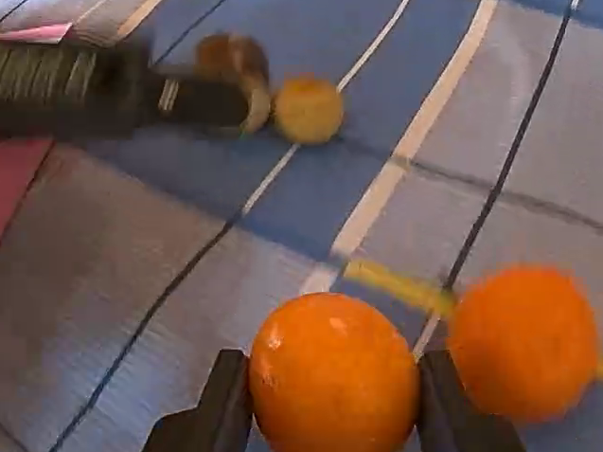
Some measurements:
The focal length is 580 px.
Tell me how wide the small tan round fruit at pixel (305,107) is.
A. 2.2 inches
B. 1.0 inches
Answer: B.
How far off is the small tan round fruit at pixel (305,107) from whoever took this picture?
A. 27.9 inches
B. 8.2 inches
C. 4.4 inches
D. 15.1 inches
Answer: B.
Depth to the orange at pixel (331,368), please.
A. 4.1 inches
B. 2.1 inches
C. 5.8 inches
D. 2.9 inches
Answer: A.
